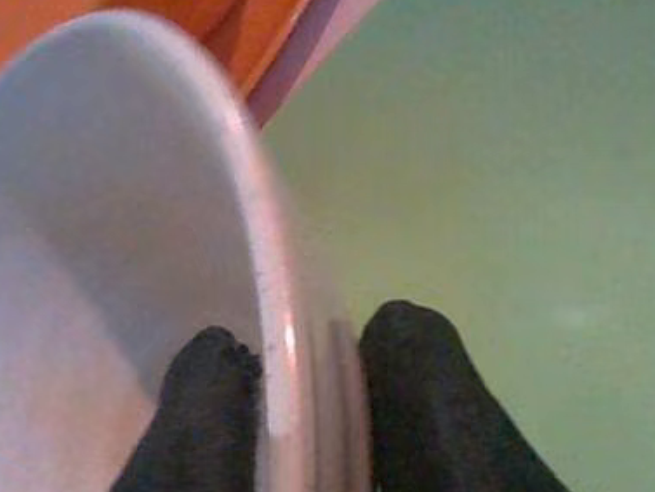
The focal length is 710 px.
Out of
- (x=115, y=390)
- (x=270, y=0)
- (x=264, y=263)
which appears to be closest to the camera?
(x=264, y=263)

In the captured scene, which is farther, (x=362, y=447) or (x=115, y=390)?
(x=115, y=390)

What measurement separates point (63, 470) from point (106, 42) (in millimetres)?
108

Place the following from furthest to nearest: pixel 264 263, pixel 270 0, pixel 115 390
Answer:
pixel 270 0 → pixel 115 390 → pixel 264 263

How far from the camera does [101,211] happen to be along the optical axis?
5.74 inches

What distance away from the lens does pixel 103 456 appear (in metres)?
0.160

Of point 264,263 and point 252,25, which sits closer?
point 264,263

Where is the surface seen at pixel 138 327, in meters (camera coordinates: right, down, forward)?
(-0.045, 0.019, 0.161)

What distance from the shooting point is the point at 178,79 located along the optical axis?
0.090m

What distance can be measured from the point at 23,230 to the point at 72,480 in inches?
2.43

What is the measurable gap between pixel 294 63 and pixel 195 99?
13.7cm

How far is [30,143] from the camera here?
0.446 ft

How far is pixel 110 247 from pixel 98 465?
0.175 ft

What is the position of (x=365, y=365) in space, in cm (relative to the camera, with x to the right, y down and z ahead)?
(0.5, 1.5, 8.7)

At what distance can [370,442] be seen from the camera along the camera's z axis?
7.9 cm

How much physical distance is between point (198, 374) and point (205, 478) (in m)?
0.018

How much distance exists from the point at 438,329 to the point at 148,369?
93 mm

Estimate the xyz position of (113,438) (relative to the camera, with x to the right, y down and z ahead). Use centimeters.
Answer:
(-5.2, 4.7, 16.1)

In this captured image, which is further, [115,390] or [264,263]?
[115,390]

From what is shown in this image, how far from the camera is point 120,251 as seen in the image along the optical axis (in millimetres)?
153

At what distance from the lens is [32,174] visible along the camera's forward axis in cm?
14.3

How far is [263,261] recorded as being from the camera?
7.3 cm

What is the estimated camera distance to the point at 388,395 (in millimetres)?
80
